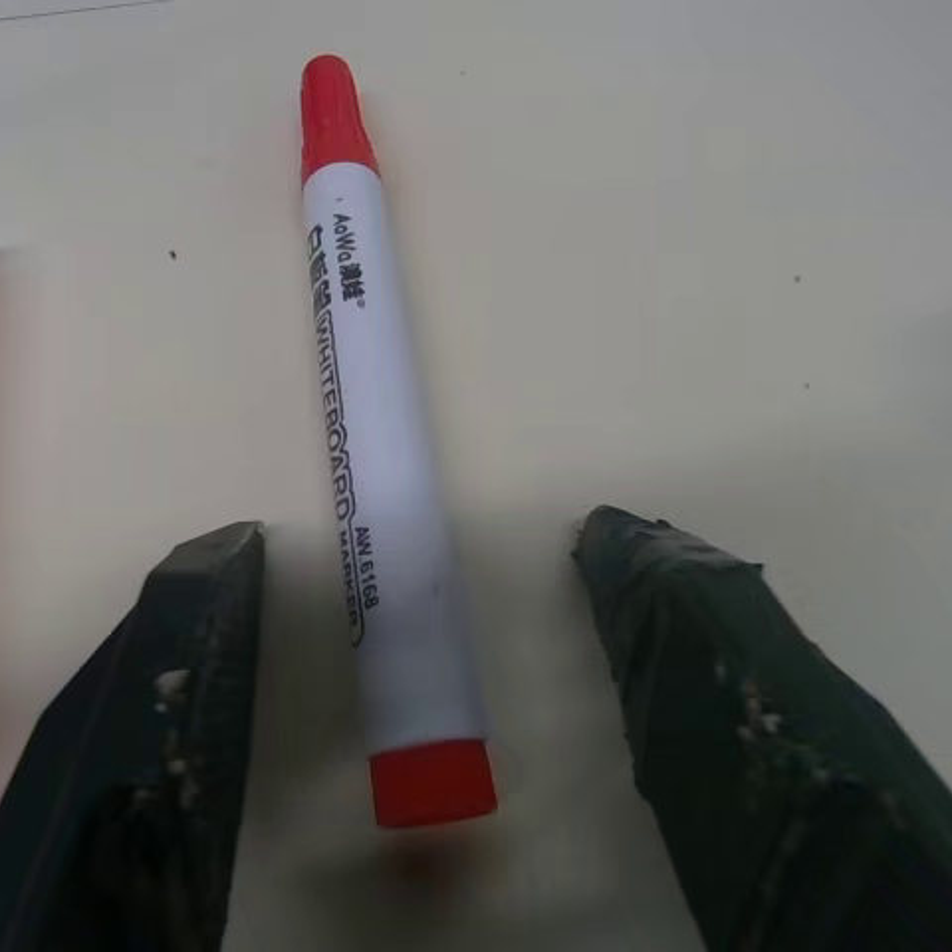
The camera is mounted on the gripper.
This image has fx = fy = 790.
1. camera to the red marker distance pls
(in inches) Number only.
4
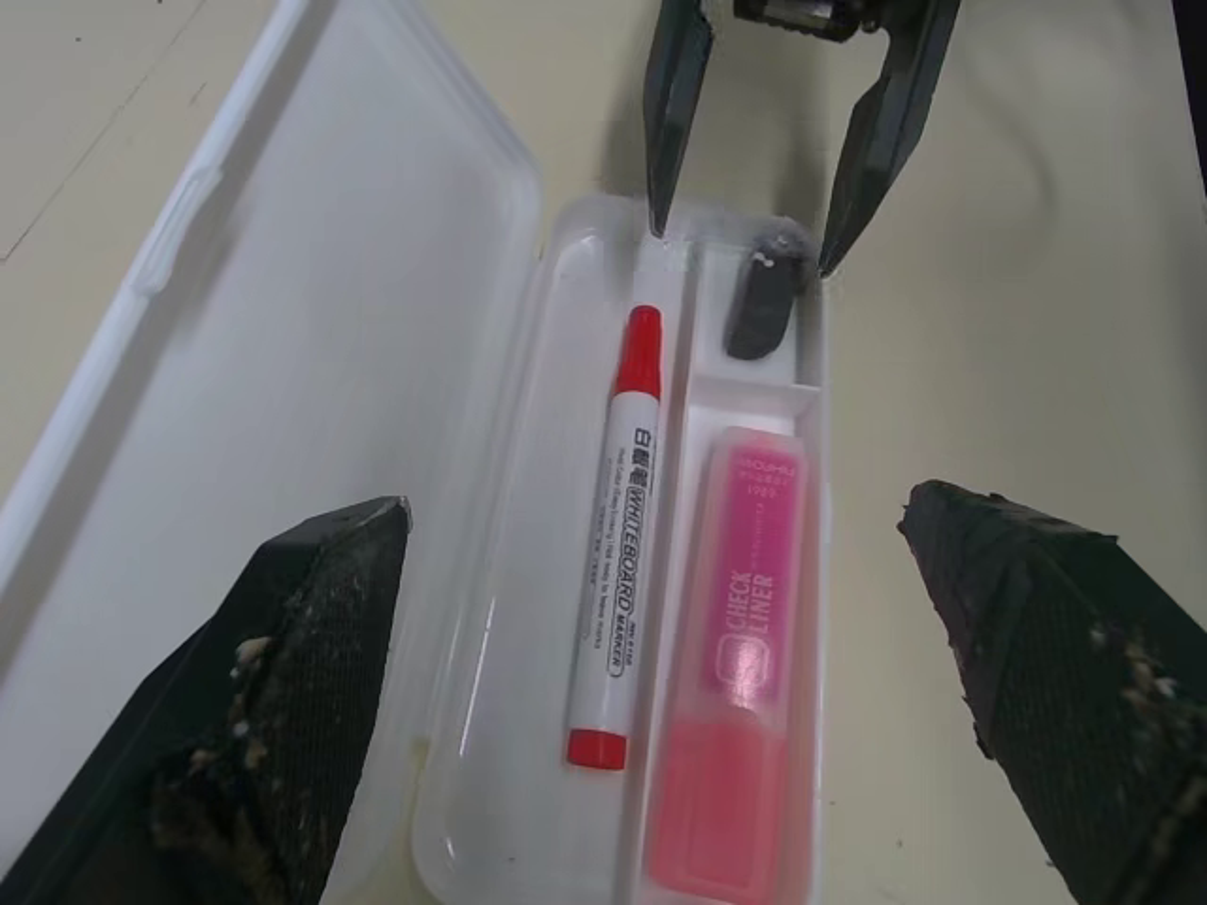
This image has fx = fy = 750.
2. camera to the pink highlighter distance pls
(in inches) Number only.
7
